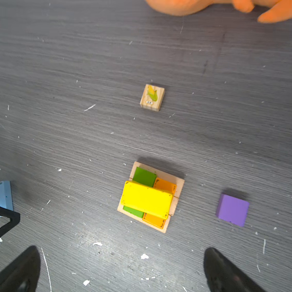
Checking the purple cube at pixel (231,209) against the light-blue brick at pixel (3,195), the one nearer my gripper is the purple cube.
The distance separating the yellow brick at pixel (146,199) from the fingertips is 118 mm.
